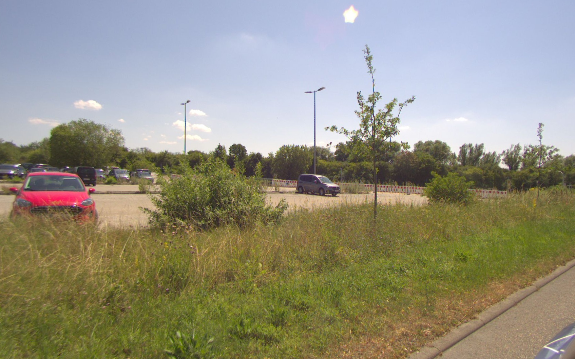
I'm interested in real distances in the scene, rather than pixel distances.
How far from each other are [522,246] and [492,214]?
4627mm

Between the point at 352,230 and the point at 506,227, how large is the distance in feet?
20.7

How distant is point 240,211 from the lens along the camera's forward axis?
27.8 feet

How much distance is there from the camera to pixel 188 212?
8.28 metres

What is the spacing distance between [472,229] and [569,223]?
442 cm

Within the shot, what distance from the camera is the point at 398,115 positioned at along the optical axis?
904 cm

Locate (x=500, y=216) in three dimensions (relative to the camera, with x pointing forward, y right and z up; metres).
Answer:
(10.96, 6.88, -1.16)

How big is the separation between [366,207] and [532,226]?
4.84 meters

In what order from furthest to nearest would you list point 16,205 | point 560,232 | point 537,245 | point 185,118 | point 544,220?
point 185,118 > point 544,220 > point 560,232 > point 16,205 > point 537,245

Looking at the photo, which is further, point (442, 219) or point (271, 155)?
point (271, 155)

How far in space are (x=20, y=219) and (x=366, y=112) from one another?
327 inches

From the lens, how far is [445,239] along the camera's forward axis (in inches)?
300

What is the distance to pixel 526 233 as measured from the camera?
9.06m

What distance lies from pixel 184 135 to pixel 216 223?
37.0 meters

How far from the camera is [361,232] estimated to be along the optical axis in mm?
7131

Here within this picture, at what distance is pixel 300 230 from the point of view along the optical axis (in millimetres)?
6860

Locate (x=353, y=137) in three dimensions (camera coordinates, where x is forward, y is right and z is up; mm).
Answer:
(8780, 1711, 1060)

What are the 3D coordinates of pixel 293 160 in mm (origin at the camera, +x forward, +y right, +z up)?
(61689, 1126, 3400)

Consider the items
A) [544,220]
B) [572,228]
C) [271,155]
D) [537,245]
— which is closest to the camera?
[537,245]

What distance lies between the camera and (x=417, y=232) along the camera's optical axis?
24.2 ft

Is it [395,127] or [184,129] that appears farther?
[184,129]

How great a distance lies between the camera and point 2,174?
32.4 meters
